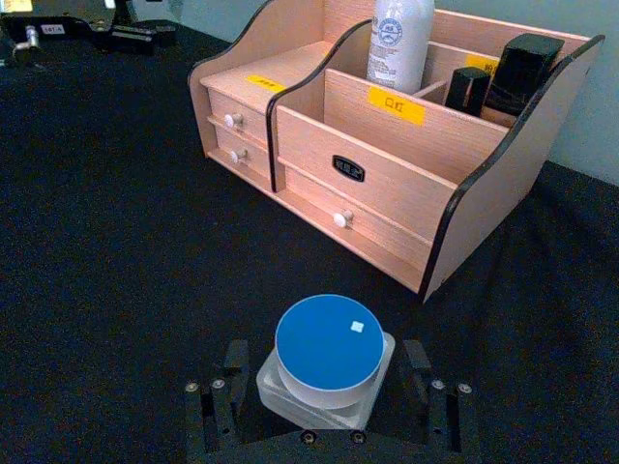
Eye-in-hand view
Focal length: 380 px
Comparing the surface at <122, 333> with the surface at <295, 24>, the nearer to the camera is the surface at <122, 333>.
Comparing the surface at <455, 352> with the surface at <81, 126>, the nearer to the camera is the surface at <455, 352>.
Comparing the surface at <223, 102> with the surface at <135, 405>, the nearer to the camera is the surface at <135, 405>.
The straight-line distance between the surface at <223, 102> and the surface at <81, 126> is 23.1 centimetres.
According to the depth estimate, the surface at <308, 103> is 32.4 centimetres from the camera.
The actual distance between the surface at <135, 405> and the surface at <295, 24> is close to 38.8 centimetres.
